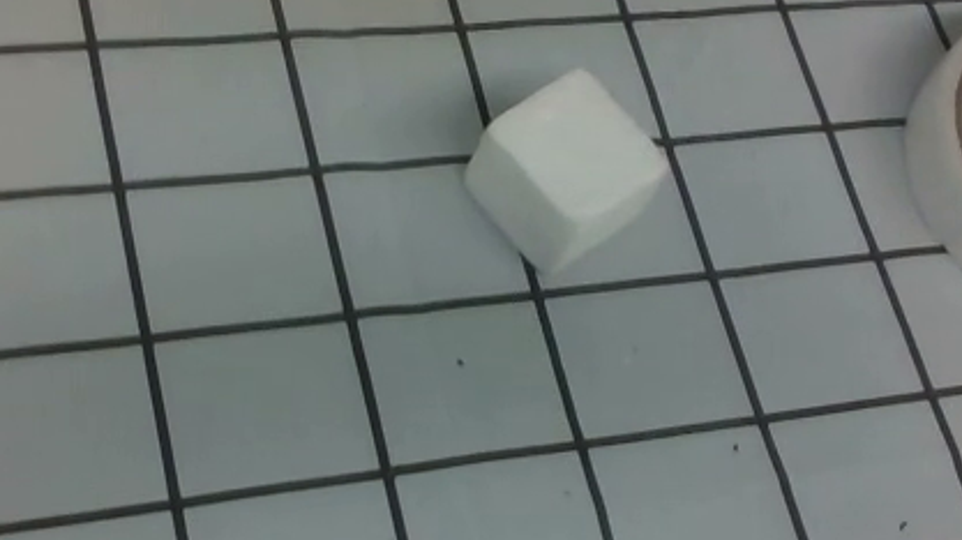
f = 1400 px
The camera sees the white cube at a depth of 35.5 centimeters.
In reality, the white cube is 4.3 centimeters wide.
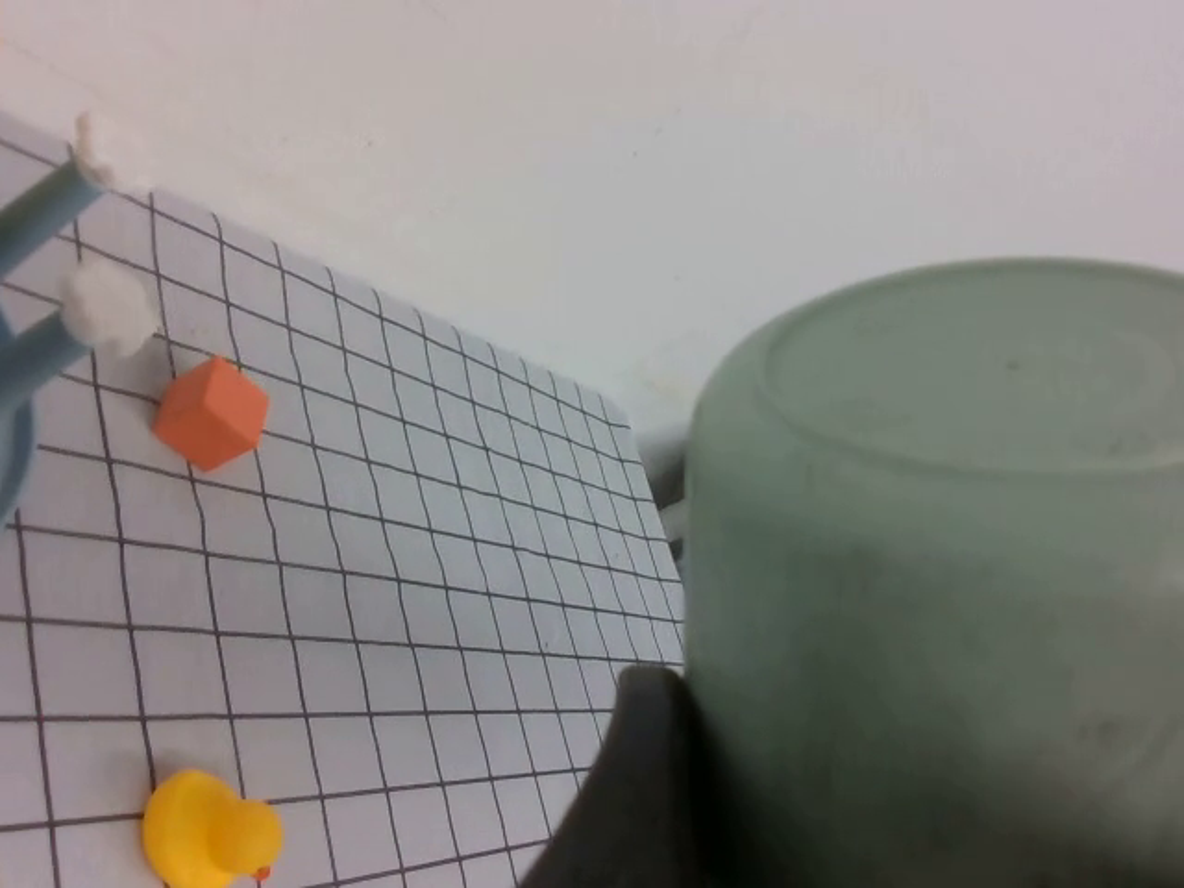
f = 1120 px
The camera sees the orange cube at a depth of 42.9 centimeters.
In reality, the orange cube is 3.9 centimeters wide.
